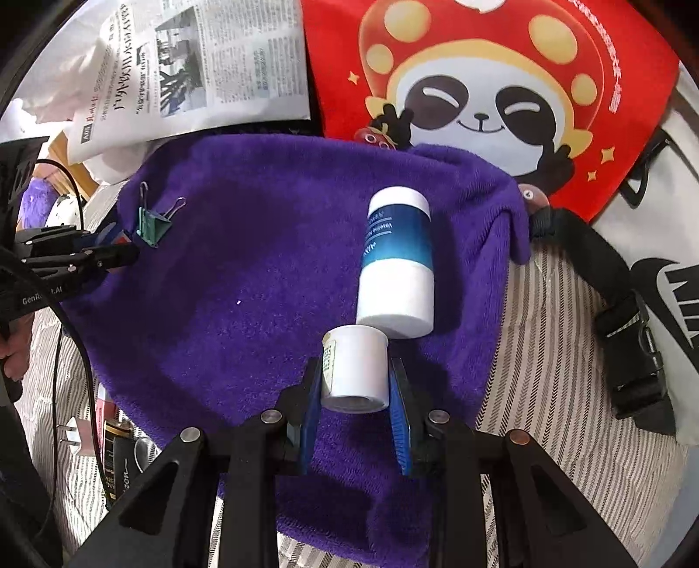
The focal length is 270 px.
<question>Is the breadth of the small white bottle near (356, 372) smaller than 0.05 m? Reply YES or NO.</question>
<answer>YES</answer>
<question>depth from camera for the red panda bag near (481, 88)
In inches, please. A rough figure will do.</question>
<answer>4 in</answer>
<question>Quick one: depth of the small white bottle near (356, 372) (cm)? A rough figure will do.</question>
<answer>10 cm</answer>
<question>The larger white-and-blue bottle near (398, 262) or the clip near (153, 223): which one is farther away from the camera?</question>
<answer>the clip</answer>
